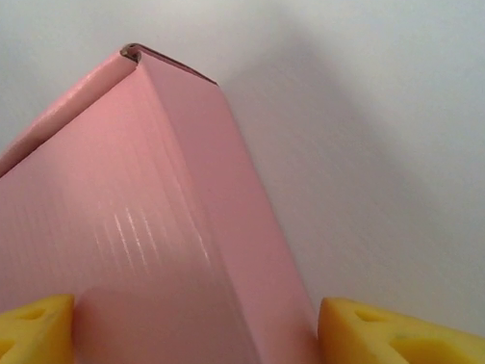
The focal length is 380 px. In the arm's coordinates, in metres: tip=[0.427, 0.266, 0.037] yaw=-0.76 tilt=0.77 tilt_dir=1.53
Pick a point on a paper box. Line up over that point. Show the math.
Paper box: pixel (144, 258)
Spot straight below the gripper: (206, 313)
Gap right in the image ≈ -0.007 m
Gap up in the image ≈ 0.014 m
Image right, in the arm's axes = (cos(yaw), sin(yaw)) = (cos(-0.76), sin(-0.76)) = (0.725, -0.689)
Image up, in the arm's axes = (-sin(yaw), cos(yaw)) = (0.689, 0.725)
Move = gap right × image right + gap up × image up = -0.007 × (0.725, -0.689) + 0.014 × (0.689, 0.725) = (0.005, 0.015) m
Target = tip + move = (0.427, 0.266) + (0.005, 0.015) = (0.432, 0.281) m
Distance to move = √(0.005² + 0.015²) = 0.016 m
Lined up before the move (within 0.02 m)? 0.016 < 0.02, so yes
